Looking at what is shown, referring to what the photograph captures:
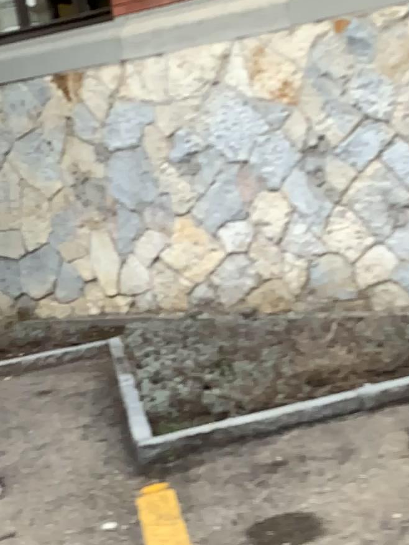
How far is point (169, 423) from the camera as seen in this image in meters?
4.45

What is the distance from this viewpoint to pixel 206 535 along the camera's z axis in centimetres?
334

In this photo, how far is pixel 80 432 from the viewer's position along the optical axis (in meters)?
4.77

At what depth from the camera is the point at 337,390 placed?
4.53 meters

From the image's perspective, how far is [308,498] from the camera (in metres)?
3.48

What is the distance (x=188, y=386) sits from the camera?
15.0 ft
